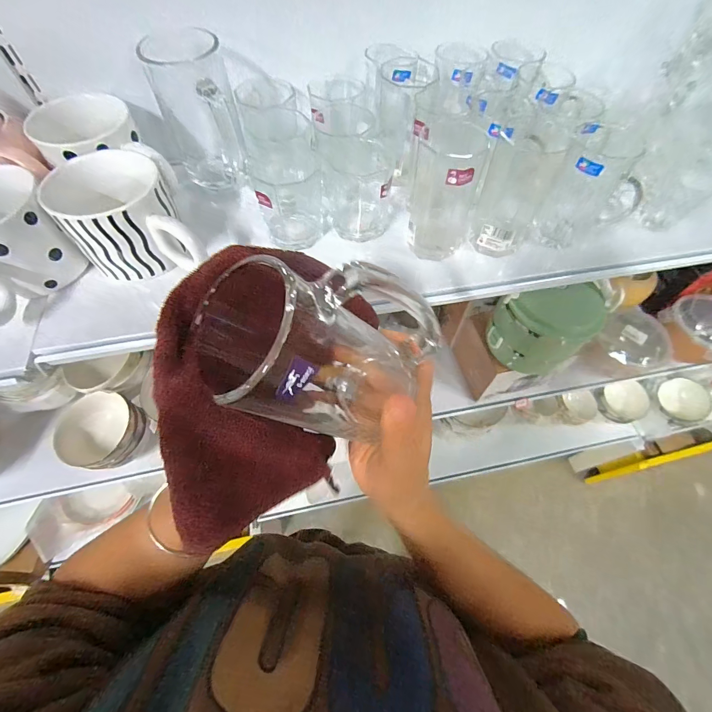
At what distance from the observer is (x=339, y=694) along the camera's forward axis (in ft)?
0.62

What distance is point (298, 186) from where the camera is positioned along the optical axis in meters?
0.41

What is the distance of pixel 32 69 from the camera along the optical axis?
37.1 centimetres

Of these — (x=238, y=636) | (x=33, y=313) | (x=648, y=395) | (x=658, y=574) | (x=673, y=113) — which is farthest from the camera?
(x=658, y=574)

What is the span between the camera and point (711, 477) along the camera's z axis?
1.32m

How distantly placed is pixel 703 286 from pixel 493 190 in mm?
635

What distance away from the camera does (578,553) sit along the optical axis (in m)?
1.23

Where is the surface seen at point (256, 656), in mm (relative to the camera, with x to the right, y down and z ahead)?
(-56, 170, 199)

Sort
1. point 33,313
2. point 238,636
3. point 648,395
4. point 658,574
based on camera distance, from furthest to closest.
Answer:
point 658,574 → point 648,395 → point 33,313 → point 238,636

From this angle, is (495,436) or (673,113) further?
(495,436)

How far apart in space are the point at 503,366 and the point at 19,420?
0.95m

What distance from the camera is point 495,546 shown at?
1.24 meters

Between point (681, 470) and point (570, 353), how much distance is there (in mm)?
1216

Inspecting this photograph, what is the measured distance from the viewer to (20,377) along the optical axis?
0.32 metres

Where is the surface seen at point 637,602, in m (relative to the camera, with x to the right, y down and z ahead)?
(0.906, 0.794, 1.138)

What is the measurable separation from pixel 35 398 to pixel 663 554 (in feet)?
5.90

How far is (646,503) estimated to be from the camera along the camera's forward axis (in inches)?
49.94

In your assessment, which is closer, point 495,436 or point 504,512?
point 495,436

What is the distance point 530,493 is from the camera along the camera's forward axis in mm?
1303

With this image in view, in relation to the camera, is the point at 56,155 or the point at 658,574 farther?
the point at 658,574

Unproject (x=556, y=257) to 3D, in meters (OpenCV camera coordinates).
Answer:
(0.219, -0.107, 0.386)

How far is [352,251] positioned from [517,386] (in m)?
0.46

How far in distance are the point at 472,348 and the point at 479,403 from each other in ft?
0.38
